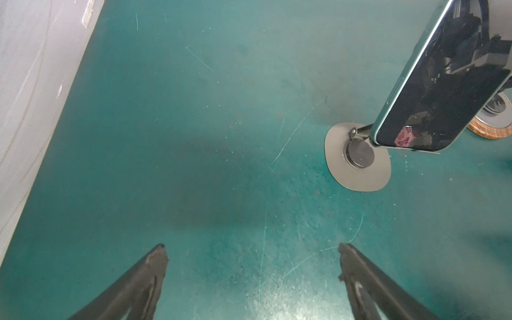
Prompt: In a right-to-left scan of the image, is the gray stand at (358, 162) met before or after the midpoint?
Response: Before

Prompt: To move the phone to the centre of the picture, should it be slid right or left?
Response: Left

